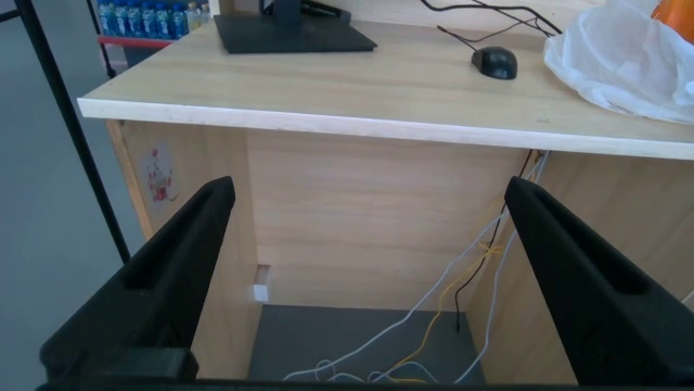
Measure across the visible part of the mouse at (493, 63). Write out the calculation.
Actual size: about 5.8 cm
Edge pixels: (473, 63), (516, 63)
Apparent size = 516 - 473 = 43 px
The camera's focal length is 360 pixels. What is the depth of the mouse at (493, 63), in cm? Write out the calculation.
Distance from the camera = focal length * actual size / apparent size = 360 * 5.8 / 43 = 48.6 cm
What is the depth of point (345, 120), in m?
0.33
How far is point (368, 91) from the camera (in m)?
0.39
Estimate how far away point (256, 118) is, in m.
0.33
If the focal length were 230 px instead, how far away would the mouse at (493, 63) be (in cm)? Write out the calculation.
Distance from the camera = focal length * actual size / apparent size = 230 * 5.8 / 43 = 31.0 cm
